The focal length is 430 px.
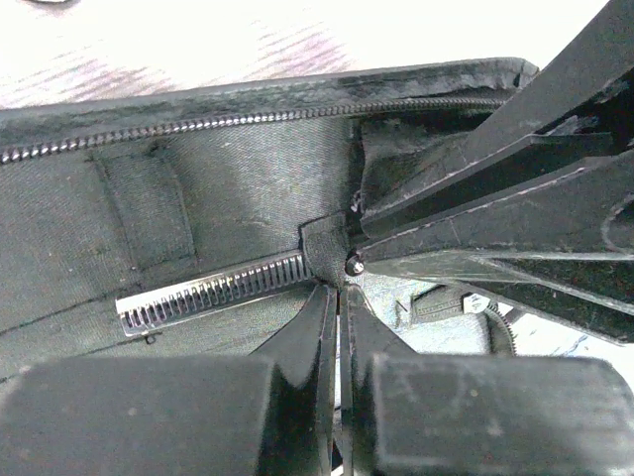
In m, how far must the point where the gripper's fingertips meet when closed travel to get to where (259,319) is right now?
0.028

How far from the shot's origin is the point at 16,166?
0.110 meters

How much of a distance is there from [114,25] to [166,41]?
14mm

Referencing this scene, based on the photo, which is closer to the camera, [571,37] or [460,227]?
[460,227]

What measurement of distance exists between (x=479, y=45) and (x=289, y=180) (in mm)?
120

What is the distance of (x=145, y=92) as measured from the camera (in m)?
0.133

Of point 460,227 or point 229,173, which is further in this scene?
point 229,173

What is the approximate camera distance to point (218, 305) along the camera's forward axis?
141 mm

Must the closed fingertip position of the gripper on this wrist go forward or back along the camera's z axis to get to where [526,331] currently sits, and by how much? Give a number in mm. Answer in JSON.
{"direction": "forward", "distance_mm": 65}

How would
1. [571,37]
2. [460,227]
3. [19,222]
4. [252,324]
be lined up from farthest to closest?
[571,37] > [252,324] > [19,222] > [460,227]

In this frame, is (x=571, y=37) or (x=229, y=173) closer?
(x=229, y=173)

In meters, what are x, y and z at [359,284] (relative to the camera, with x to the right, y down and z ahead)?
(0.015, 0.016, 0.151)

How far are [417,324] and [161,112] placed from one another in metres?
0.125

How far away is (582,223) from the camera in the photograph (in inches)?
2.72

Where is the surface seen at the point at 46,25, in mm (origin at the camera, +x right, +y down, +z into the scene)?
(-73, -57, 119)

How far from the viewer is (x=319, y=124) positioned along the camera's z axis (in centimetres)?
12.7

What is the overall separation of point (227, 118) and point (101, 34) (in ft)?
0.159

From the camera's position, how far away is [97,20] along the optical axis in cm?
12.4

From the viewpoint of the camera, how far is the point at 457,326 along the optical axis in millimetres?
185

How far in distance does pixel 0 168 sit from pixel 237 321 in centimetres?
7.8

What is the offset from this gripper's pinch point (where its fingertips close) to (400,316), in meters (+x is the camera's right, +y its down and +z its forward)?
(0.028, 0.013, 0.022)

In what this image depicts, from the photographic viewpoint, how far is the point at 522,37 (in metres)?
0.197

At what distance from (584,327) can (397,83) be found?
85 mm

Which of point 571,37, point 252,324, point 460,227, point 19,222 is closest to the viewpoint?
point 460,227

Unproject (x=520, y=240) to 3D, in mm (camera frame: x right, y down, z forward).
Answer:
(39, 0, 80)

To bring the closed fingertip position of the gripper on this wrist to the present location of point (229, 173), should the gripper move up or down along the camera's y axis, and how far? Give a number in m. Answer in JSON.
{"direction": "up", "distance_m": 0.037}

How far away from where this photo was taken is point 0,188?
0.368ft
